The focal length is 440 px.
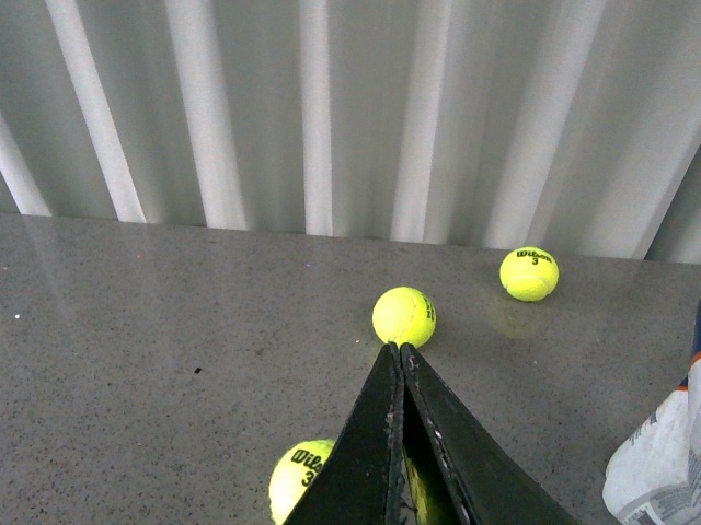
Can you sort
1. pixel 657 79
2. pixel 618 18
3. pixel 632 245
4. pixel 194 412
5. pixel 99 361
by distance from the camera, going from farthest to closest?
pixel 632 245
pixel 657 79
pixel 618 18
pixel 99 361
pixel 194 412

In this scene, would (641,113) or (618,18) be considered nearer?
(618,18)

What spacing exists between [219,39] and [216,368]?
38.2 cm

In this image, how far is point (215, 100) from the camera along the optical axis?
0.557m

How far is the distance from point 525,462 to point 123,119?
618 millimetres

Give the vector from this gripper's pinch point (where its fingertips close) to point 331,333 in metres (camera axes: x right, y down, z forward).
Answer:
(-0.030, 0.051, 0.393)

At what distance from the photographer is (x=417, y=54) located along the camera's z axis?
52.5cm

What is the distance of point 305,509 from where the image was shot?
57mm

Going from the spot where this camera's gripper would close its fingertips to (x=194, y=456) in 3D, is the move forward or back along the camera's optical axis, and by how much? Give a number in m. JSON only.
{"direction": "forward", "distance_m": 0.261}

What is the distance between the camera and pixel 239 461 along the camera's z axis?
0.361 metres

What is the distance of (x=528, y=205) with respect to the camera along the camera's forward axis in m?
0.616

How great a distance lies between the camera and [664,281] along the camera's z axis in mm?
622

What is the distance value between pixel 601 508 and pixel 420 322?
0.213 metres

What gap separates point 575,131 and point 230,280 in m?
0.490

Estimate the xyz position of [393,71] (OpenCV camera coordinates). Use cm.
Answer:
(5.5, -24.7, 54.5)

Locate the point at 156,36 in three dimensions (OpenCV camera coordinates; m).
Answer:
(-0.241, -0.289, 0.538)

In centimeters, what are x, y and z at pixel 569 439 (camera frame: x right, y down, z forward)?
(20.0, 15.6, 39.6)

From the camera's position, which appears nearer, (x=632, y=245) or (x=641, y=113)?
(x=641, y=113)

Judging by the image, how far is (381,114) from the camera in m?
0.579

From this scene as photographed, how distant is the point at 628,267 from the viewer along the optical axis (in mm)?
651

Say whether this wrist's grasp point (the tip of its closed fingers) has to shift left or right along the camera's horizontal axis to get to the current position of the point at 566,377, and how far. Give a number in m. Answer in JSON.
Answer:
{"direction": "right", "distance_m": 0.220}

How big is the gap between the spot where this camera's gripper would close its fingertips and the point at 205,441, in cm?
32.9

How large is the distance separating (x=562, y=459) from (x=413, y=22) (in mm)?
486

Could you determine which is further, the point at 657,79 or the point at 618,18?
the point at 657,79

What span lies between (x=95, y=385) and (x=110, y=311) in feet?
0.378

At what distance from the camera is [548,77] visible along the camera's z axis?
527mm

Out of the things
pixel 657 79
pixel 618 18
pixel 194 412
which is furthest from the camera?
pixel 657 79
